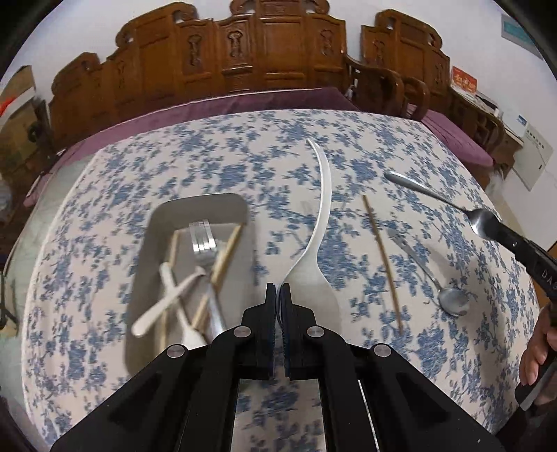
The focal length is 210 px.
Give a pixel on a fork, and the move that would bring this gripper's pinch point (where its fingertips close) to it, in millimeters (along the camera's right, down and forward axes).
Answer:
(204,244), offset (-88, -26, 115)

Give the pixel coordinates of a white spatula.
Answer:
(318, 244)

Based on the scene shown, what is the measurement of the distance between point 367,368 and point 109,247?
0.360 meters

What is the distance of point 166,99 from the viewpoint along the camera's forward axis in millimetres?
895

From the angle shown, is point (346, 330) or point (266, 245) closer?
point (346, 330)

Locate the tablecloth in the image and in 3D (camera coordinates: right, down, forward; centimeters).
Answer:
(209, 156), at (-13.4, -15.6, 38.0)

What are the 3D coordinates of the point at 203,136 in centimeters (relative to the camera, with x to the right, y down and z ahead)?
(-17.0, -22.9, 43.0)

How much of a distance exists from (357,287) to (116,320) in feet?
0.989

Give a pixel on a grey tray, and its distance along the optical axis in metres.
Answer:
[148,244], 0.211 metres

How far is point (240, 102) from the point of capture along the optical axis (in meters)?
0.832

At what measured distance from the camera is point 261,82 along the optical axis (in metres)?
0.910

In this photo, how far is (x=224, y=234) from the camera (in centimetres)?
26.8

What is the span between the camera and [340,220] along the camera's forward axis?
0.928 feet

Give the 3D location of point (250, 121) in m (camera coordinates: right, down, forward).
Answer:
(-0.068, -0.279, 0.463)

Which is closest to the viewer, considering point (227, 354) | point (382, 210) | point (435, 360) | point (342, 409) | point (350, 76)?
point (342, 409)

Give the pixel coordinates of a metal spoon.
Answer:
[431, 278]

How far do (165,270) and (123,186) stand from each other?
0.855 feet

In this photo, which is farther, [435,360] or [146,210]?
[146,210]

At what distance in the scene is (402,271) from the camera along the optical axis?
9.29 inches

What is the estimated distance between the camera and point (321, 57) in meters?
0.828

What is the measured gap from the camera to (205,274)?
23.6 centimetres

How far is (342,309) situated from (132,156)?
54.7cm
